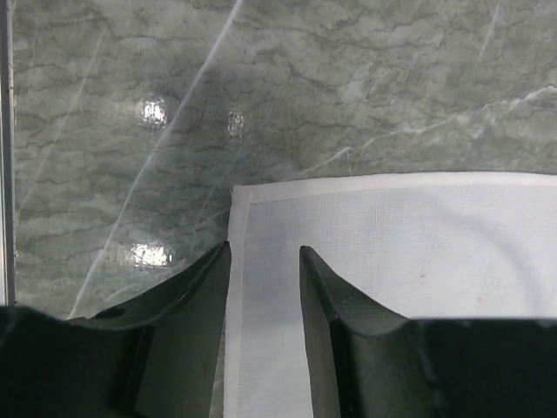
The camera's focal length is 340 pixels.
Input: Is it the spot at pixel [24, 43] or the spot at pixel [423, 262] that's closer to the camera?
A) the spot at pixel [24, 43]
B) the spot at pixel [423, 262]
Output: A) the spot at pixel [24, 43]
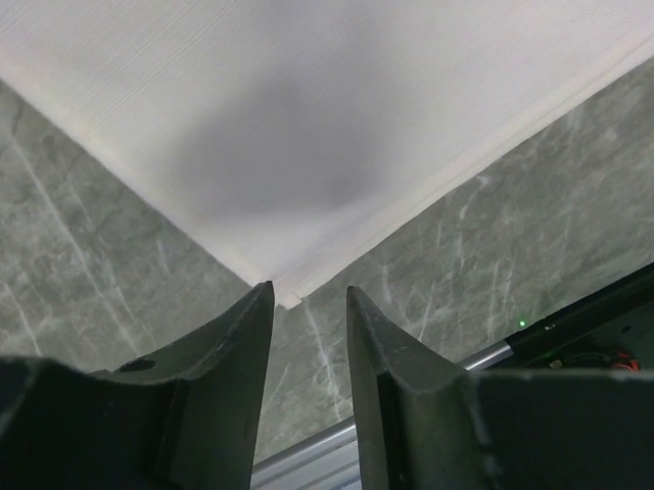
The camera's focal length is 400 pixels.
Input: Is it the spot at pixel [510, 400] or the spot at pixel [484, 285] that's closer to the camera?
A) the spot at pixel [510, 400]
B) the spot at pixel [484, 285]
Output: A) the spot at pixel [510, 400]
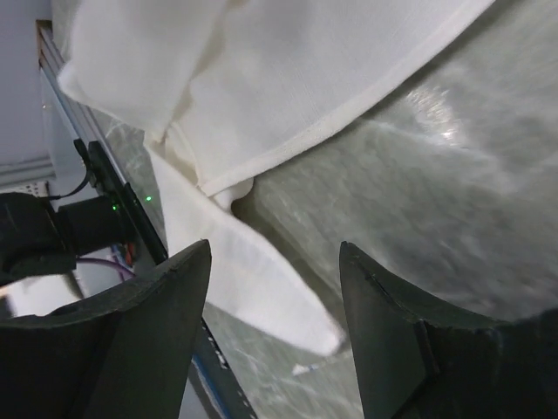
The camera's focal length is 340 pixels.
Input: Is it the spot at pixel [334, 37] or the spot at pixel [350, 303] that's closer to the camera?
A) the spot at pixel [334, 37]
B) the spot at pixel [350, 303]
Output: B) the spot at pixel [350, 303]
